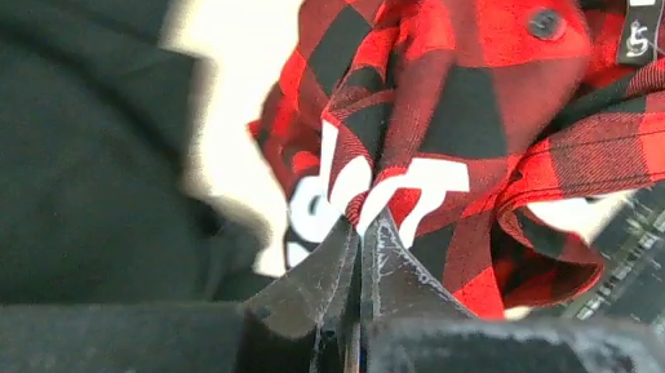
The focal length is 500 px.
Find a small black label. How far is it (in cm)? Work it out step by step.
Position in the image: (644, 1)
Edge pixels: (624, 24), (657, 28)
Span in the image = √((657 - 624)² + (28 - 24)²) = 33 px
Physical span ≈ 1.3 cm
Distance from the camera = focal length × physical span / span in the image = 500 × 1.3 / 33 = 19.7 cm
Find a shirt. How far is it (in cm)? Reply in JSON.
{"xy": [461, 85], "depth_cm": 17.1}
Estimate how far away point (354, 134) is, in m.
0.136
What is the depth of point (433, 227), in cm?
18.1
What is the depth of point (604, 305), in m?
0.442
